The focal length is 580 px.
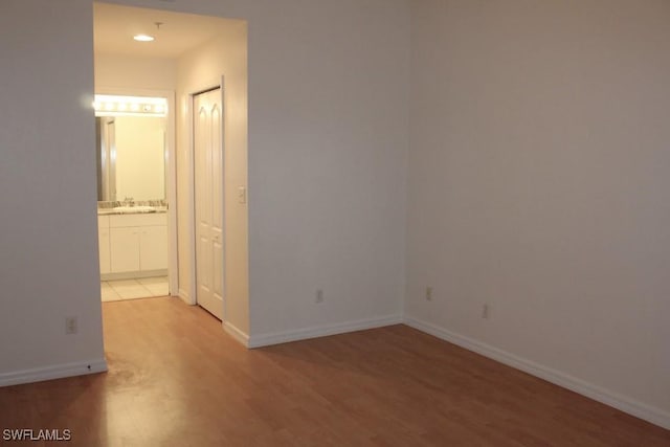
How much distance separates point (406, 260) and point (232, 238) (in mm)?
1570

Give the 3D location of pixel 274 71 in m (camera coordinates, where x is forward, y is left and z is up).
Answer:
(4.50, 0.47, 1.17)

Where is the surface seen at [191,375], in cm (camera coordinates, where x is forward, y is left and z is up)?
(402, 99, -105)

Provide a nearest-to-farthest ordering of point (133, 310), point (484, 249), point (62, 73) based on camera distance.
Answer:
point (62, 73)
point (484, 249)
point (133, 310)

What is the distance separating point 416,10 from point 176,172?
115 inches

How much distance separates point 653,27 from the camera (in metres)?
3.23

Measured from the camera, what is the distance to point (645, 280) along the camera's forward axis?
132 inches

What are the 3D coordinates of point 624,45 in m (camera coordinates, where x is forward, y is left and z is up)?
(3.38, -1.68, 1.03)

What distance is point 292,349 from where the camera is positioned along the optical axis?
4.59 metres

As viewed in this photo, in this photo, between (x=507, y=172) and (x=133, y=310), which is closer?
(x=507, y=172)

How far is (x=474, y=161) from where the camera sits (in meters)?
4.49

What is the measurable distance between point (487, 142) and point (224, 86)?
2.18 metres

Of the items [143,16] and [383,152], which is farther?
[383,152]

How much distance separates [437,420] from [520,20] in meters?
2.73

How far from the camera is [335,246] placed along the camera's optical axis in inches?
194

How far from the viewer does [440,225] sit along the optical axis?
4.87 meters

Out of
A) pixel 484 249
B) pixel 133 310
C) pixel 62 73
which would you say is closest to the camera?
pixel 62 73

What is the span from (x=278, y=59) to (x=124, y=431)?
2.85 metres

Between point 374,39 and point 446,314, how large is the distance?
2.39 m

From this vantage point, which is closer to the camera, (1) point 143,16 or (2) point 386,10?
(1) point 143,16

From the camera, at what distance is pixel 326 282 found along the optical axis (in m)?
4.92

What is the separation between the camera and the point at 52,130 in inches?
149

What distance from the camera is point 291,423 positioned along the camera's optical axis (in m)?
3.29
